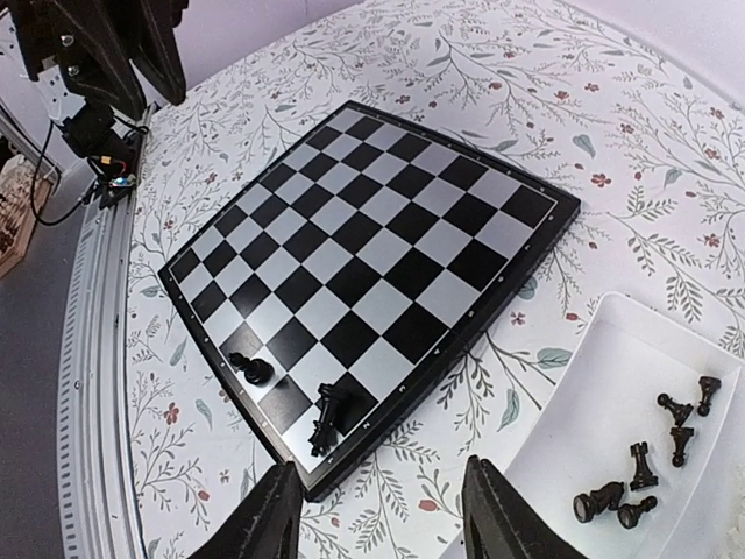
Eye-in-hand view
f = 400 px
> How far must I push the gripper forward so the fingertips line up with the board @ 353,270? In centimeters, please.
20.5 cm
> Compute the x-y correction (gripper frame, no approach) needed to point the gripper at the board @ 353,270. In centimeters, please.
Left: 1.6 cm; down: 3.3 cm
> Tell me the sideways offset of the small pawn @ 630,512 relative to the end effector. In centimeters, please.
Right: 13.9 cm
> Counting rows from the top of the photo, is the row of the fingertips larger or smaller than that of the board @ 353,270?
Larger
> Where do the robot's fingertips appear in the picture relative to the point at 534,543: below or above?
Above
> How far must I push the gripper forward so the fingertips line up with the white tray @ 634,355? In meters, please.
0.109 m
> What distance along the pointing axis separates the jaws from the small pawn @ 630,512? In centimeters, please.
2.7 cm
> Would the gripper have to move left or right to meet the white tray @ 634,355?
Right
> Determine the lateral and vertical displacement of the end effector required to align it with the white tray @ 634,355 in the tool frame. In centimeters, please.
Right: 16.6 cm; down: 4.9 cm
